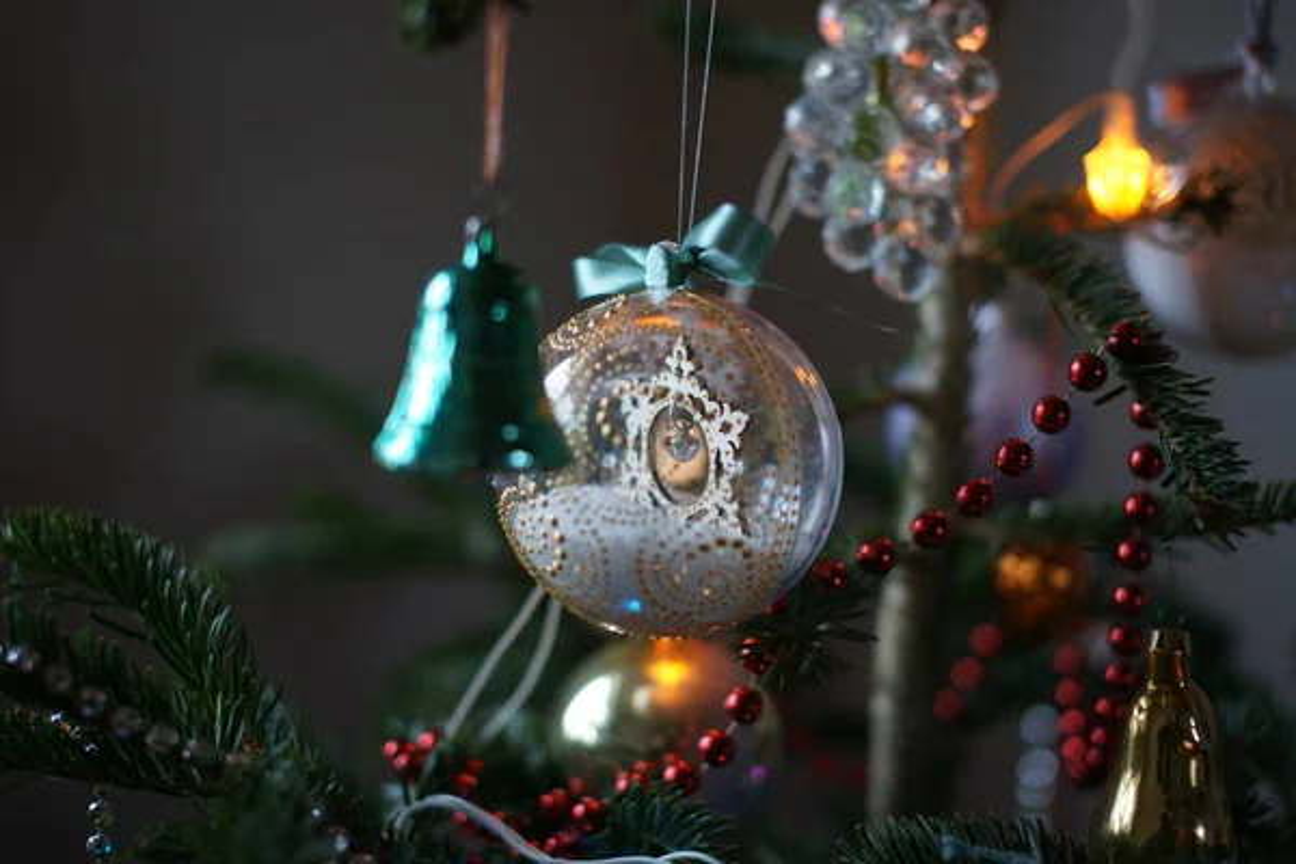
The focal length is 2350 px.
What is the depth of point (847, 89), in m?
0.673
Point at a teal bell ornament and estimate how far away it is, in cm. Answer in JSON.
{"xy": [474, 374], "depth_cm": 51.8}
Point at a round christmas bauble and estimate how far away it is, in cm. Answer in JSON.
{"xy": [677, 467], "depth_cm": 54.5}
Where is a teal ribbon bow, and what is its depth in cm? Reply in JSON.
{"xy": [675, 264], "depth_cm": 57.7}
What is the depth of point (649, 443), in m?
0.546
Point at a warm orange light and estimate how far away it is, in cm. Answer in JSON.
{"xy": [1117, 176], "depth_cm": 70.6}
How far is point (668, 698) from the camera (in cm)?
66.9
